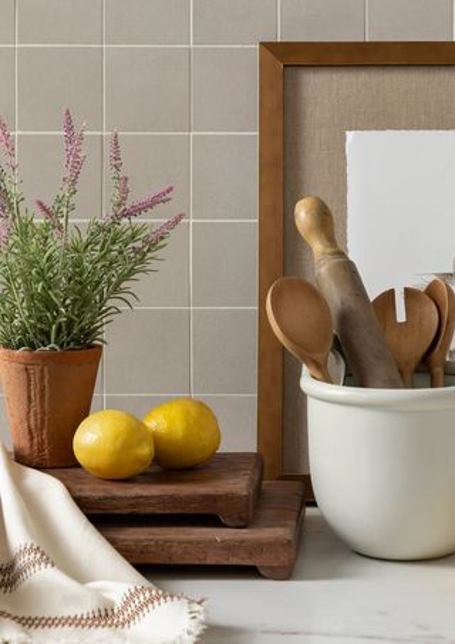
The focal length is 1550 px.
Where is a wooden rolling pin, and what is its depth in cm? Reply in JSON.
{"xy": [346, 299], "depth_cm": 151.6}
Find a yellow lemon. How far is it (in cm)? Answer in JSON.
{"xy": [113, 445], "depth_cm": 148.2}
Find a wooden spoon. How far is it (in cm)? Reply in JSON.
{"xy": [302, 323], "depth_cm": 148.9}
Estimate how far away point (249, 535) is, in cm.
144.8
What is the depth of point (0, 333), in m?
1.576
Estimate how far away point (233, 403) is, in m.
1.798
